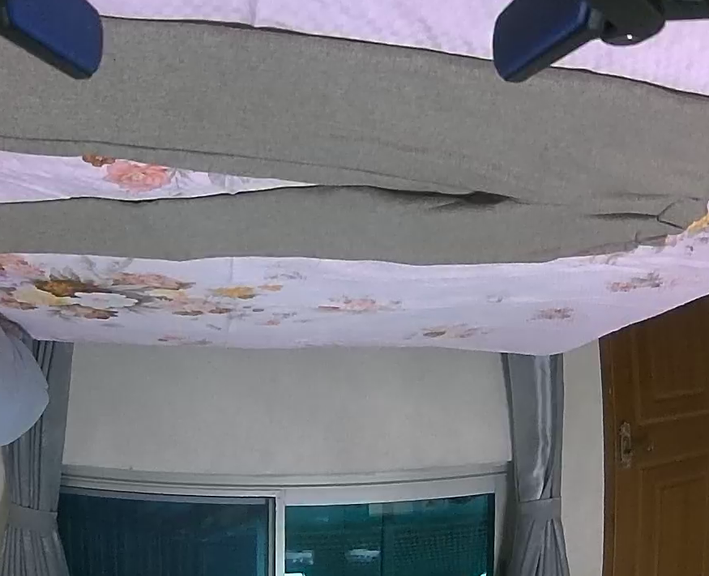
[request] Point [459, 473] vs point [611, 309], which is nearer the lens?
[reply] point [611, 309]
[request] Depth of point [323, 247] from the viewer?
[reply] 0.70 metres
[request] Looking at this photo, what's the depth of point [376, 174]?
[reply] 0.52 metres
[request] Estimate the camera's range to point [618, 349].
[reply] 2.31 metres
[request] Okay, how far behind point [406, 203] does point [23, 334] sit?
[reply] 0.80 metres
